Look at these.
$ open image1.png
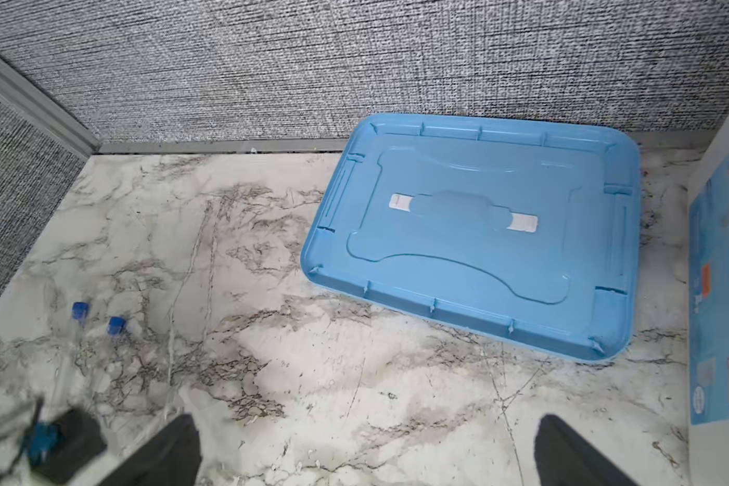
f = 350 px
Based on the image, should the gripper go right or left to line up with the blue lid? Right.
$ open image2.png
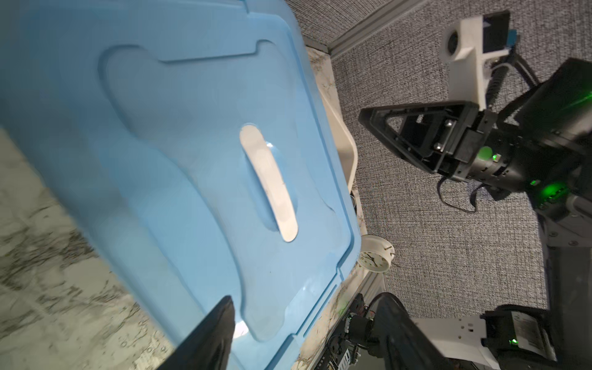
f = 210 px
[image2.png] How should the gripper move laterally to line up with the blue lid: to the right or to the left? Left.
